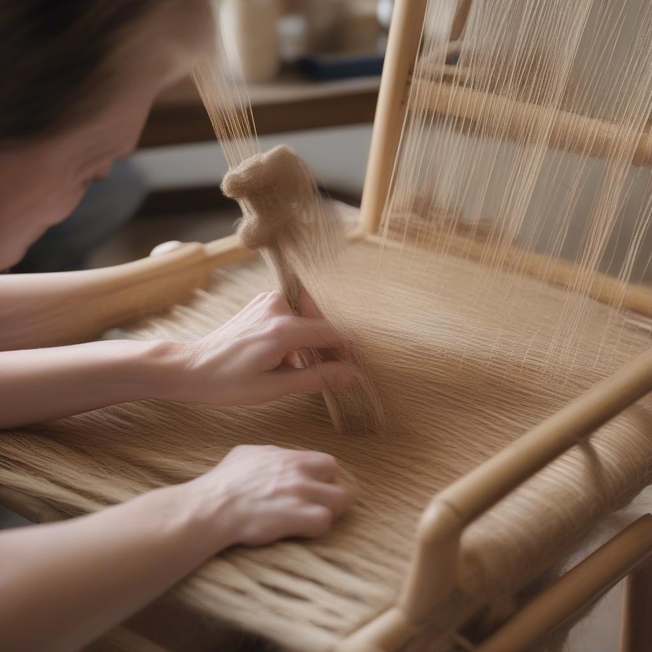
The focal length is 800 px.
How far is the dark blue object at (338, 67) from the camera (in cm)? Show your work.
Endpoints: (294, 69), (383, 66)
Physical size: about 19.9 cm
Size in pixels = sqrt((383 - 294)^2 + (69 - 66)^2) = 89 px
Distance = focal length * physical size / size in pixels = 800 * 19.9 / 89 = 178.9 cm
